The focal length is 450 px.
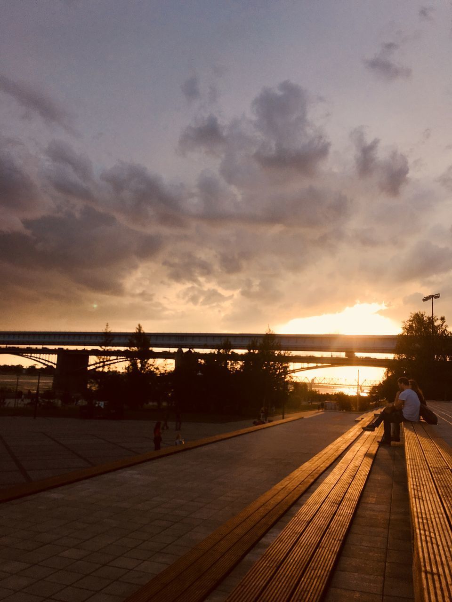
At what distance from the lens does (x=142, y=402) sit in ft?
158

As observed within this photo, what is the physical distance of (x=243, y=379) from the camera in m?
45.7

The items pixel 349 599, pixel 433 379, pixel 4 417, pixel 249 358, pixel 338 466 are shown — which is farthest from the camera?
pixel 433 379

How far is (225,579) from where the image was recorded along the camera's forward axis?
4254 millimetres

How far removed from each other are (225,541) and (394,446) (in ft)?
28.9

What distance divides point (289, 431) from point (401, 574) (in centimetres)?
1565

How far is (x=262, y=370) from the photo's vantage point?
4612 cm

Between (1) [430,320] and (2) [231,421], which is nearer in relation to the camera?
(2) [231,421]

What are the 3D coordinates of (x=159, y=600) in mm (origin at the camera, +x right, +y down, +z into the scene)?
(-536, 2431, 3605)

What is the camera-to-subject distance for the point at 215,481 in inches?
353

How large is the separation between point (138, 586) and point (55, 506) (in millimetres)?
3238

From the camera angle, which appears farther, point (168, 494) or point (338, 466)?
point (338, 466)

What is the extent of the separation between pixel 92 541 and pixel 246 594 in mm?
2897

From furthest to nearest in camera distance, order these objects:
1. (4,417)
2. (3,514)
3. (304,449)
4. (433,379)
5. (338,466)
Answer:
(433,379), (4,417), (304,449), (338,466), (3,514)

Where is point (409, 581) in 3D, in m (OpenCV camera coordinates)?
(1.80, 2.74, 4.35)

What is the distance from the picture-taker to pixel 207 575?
4.22 meters

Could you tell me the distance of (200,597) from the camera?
3746 mm

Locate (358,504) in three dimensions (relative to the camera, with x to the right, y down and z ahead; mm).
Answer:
(2019, 3113, 6805)

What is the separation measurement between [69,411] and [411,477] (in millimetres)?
38562

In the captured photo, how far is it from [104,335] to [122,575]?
199 ft

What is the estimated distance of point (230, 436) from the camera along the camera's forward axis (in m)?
15.9

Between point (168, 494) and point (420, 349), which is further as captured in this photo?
point (420, 349)

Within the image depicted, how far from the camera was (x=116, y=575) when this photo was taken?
455 cm
